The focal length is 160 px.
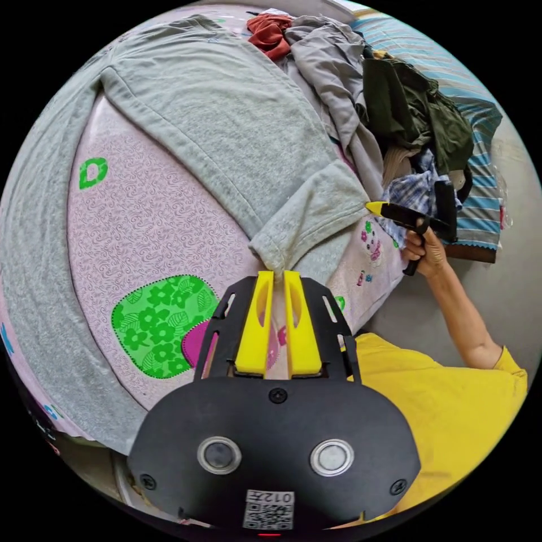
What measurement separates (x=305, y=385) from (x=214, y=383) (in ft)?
0.112

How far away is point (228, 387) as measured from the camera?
0.160ft

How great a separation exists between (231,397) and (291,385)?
22mm

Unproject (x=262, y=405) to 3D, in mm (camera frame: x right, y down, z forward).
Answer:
(-4, 44, 44)

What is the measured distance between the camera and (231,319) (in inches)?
3.26

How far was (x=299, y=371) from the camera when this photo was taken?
0.062m

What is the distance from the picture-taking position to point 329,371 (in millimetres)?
60

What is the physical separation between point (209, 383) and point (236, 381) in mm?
11

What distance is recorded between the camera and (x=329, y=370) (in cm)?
6.0

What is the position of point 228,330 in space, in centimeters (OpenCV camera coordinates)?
(-2.3, 2.8, 7.7)

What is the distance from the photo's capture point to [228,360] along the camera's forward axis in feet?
0.210

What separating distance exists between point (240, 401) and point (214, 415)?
10 mm

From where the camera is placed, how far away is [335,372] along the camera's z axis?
59mm

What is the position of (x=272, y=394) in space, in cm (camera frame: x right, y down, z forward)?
(0.0, 4.2, 4.8)

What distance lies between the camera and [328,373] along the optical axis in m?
0.059

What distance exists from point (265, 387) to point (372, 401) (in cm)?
4.2

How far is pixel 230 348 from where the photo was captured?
6.9 cm
